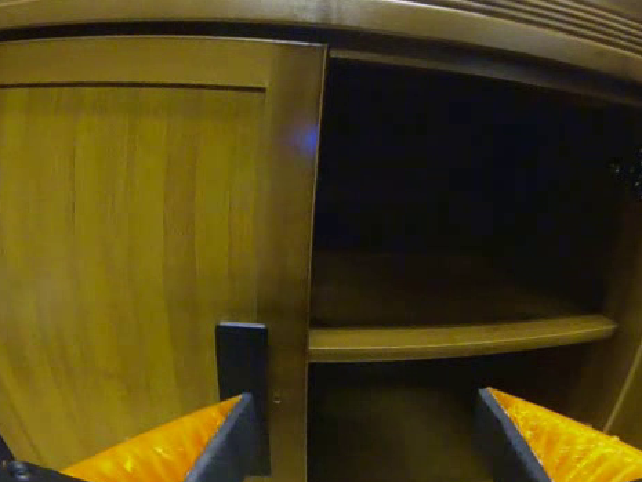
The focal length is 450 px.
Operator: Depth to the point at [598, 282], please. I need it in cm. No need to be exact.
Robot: Approximately 33 centimetres
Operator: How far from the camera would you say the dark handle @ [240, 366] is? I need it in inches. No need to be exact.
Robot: Approximately 10 inches
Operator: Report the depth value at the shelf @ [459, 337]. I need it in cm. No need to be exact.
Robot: Approximately 30 centimetres
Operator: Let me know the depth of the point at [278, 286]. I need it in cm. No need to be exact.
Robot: Approximately 26 centimetres
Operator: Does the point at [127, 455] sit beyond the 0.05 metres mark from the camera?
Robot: Yes
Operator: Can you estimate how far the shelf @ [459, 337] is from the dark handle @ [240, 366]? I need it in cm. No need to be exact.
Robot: Approximately 15 centimetres
